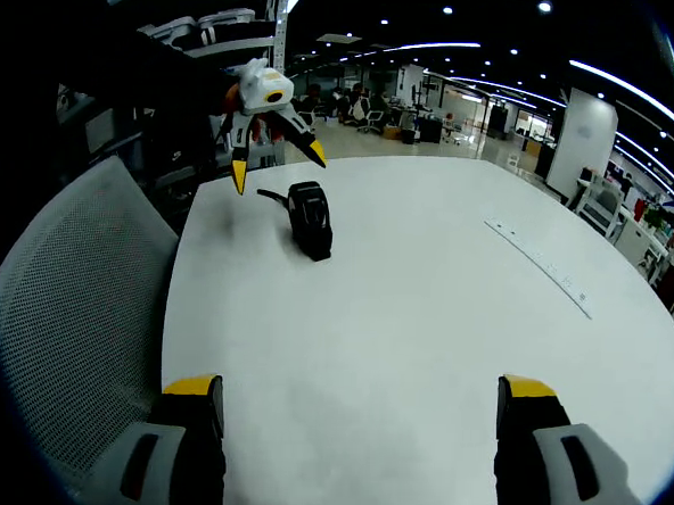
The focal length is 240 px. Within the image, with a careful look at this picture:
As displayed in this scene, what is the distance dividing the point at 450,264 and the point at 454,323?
111mm

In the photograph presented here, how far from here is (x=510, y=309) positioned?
0.849 ft

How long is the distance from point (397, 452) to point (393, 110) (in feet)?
17.069

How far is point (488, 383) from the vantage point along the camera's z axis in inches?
7.22

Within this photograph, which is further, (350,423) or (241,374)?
(241,374)

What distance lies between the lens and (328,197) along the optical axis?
0.492m

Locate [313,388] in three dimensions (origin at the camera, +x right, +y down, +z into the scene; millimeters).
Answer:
(-23, 122, 192)

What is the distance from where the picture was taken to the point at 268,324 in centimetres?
24.7

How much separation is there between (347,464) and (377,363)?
103 mm

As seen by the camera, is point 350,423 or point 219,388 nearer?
point 219,388

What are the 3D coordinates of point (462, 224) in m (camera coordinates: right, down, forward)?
(0.246, -0.058, 0.428)

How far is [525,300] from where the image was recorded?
0.886ft

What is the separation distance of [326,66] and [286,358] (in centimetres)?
686.9

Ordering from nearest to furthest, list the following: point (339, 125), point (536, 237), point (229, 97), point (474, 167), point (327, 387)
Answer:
point (327, 387) → point (229, 97) → point (536, 237) → point (474, 167) → point (339, 125)

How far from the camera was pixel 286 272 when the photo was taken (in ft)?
1.029

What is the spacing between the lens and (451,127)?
14.954 feet

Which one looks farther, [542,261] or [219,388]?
[542,261]

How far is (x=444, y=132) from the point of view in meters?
4.589

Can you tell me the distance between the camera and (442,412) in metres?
0.168

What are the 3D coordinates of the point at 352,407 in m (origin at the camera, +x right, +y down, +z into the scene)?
(0.012, 0.134, 0.178)

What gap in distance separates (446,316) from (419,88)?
21.615ft

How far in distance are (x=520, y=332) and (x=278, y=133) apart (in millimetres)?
459

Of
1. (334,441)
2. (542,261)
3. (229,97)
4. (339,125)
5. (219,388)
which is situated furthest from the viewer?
(339,125)
